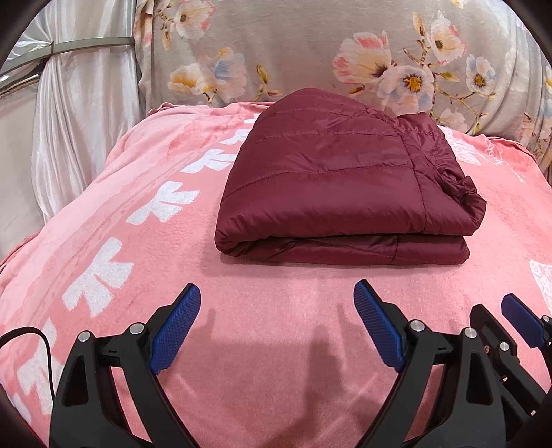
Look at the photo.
pixel 367,56 distance to camera: 413 millimetres.
depth diff pixel 177,204 - pixel 200,378: 170 millimetres.
far object pixel 288,146 vs pixel 170,345: Pixel 288,146.
depth of pixel 401,232: 142 millimetres.
Euclidean pixel 177,204–pixel 200,378: 231 millimetres.
direct distance pixel 367,56–pixel 262,366: 686 millimetres.
